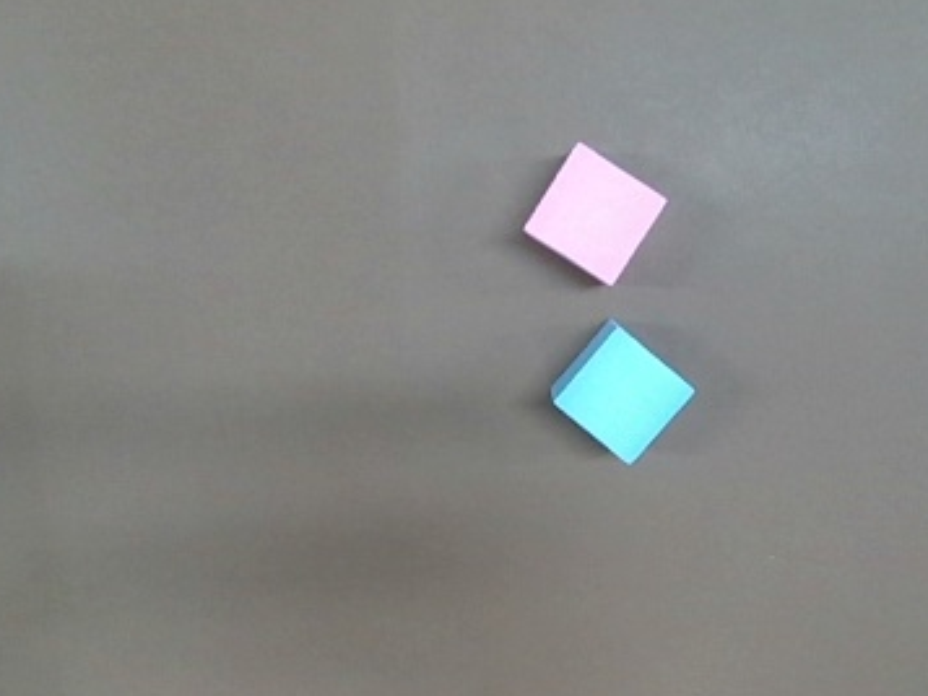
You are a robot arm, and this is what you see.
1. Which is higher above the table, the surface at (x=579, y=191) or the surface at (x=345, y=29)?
The surface at (x=579, y=191)
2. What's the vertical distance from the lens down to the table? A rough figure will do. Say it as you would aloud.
Sixty-five centimetres
